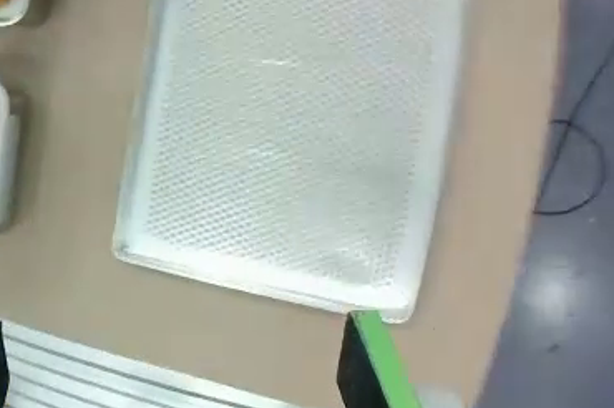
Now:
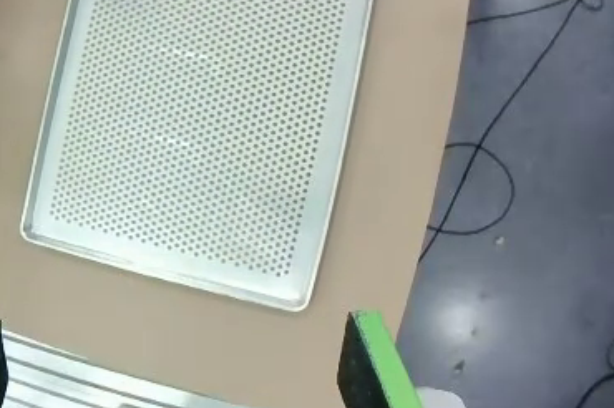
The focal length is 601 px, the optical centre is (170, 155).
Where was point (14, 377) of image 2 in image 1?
[115, 388]
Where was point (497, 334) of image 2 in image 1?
[592, 316]
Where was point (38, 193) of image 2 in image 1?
[134, 211]
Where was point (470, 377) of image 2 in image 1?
[564, 358]
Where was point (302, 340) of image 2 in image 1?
[406, 350]
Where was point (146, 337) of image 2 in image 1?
[249, 351]
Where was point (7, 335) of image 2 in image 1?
[105, 349]
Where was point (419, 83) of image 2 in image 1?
[516, 81]
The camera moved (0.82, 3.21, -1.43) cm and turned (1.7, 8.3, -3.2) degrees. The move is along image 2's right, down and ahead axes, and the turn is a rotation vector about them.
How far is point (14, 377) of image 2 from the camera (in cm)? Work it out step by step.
In image 1: (115, 388)
Lens distortion: too large to triangulate
Depth by eye ≈ 78.5 cm
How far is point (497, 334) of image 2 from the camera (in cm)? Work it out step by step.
In image 1: (592, 316)
Lens distortion: too large to triangulate
Depth by eye ≈ 131.3 cm
